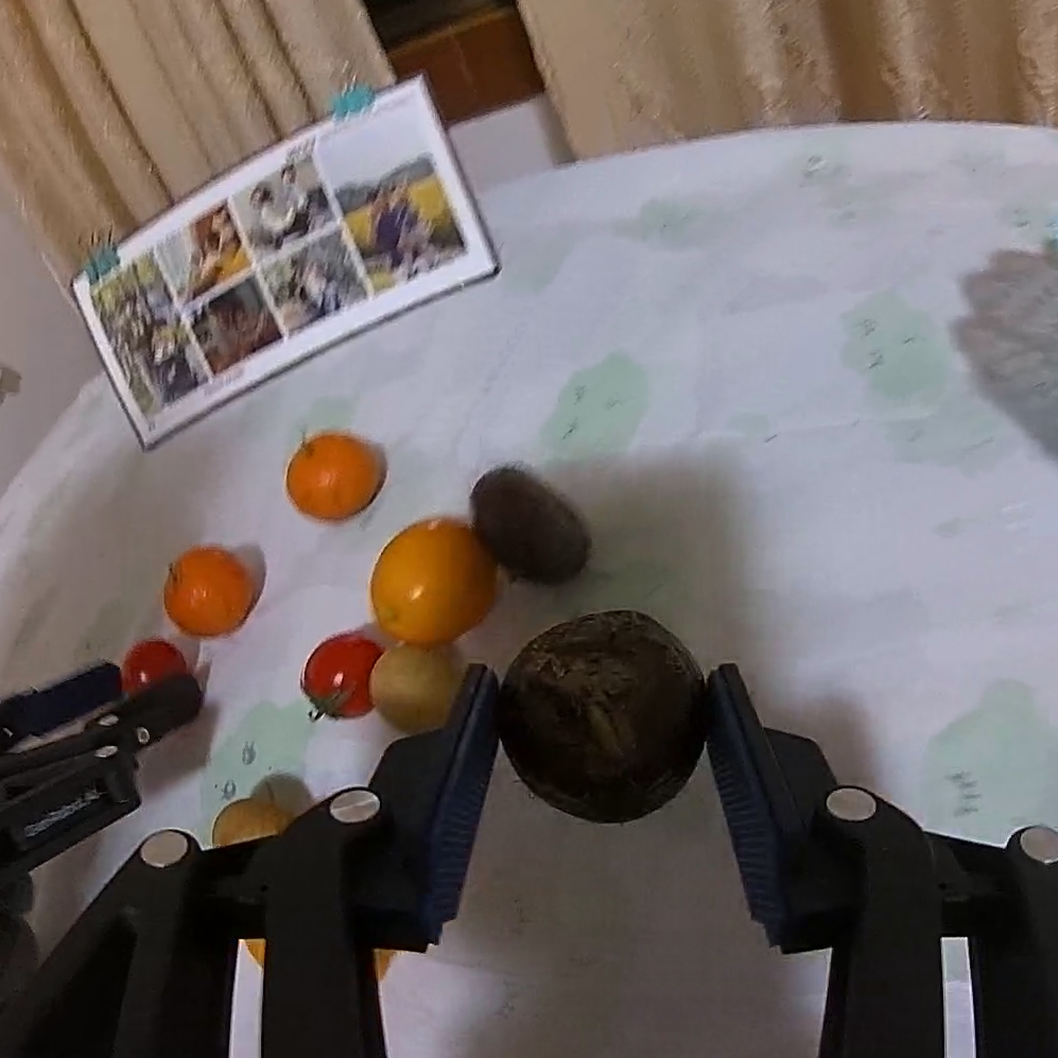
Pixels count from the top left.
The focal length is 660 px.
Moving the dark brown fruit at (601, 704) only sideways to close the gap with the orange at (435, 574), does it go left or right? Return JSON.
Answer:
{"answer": "left"}
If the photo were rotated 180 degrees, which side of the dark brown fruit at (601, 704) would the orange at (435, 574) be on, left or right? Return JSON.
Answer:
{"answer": "right"}
